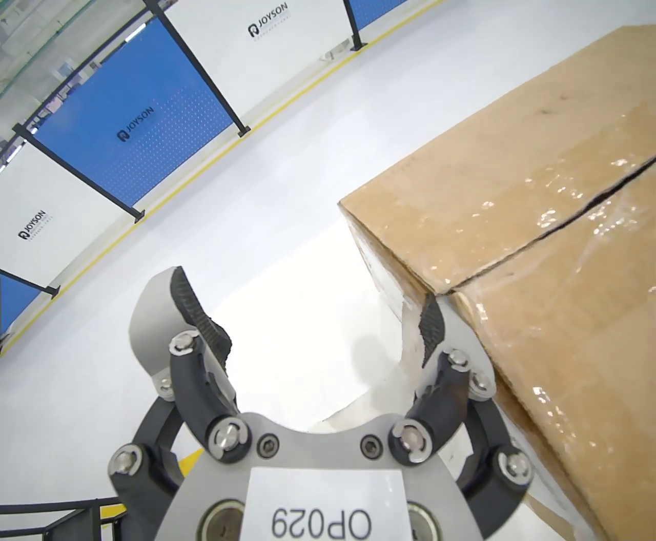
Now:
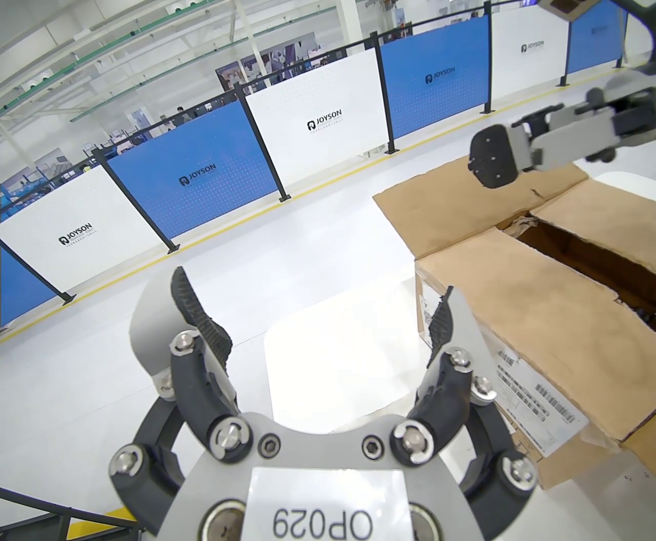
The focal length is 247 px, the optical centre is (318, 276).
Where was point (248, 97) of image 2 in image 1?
[167, 11]
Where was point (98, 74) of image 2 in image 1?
[6, 35]
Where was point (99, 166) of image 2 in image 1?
[27, 143]
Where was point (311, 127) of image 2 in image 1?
[254, 32]
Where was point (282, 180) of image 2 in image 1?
[235, 110]
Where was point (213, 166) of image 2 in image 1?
[150, 109]
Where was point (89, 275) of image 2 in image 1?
[65, 263]
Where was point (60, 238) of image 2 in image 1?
[20, 234]
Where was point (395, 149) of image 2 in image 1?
[362, 44]
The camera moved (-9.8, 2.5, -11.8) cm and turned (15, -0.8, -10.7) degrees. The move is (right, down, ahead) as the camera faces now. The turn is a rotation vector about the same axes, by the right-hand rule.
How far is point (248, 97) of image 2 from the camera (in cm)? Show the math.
Same point in image 1: (167, 11)
Lens distortion: too large to triangulate
Estimated depth ≈ 227.3 cm
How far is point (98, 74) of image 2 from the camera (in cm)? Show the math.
Same point in image 1: (6, 35)
Lens distortion: too large to triangulate
Estimated depth ≈ 454.5 cm
